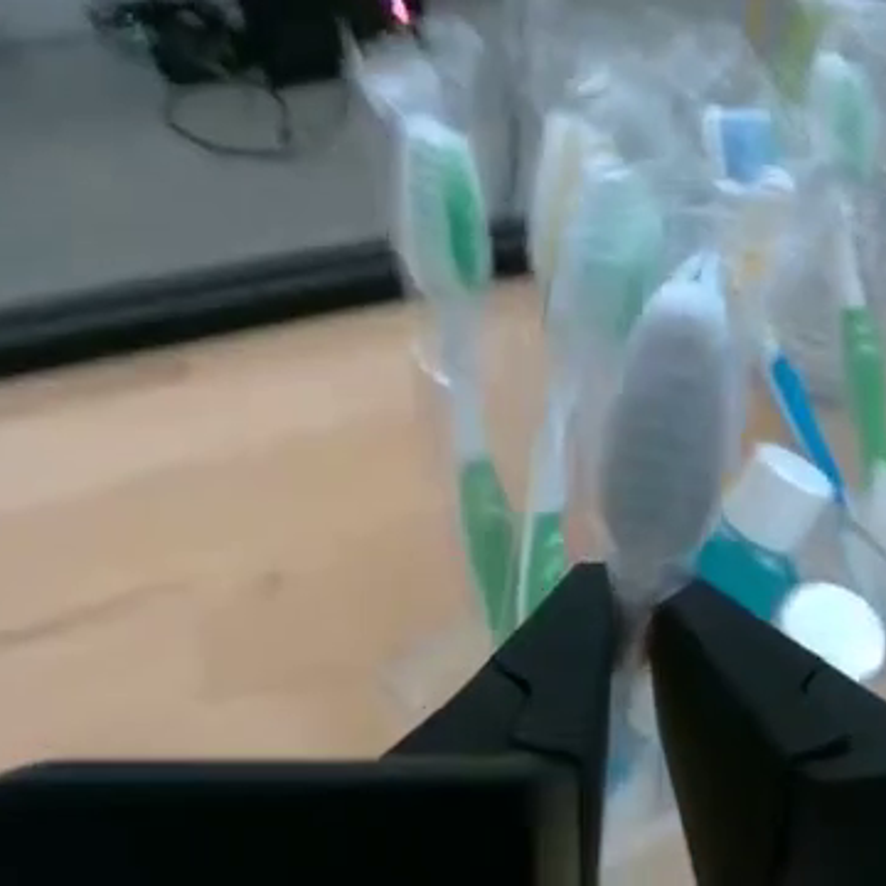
Teleop here, how wide is the white cap at x=776, y=500 so I can set the jaws?

0.8 inches

Check which of the white cap at x=776, y=500 and the green-bristled toothbrush at x=884, y=508 is farther from the camera.

the green-bristled toothbrush

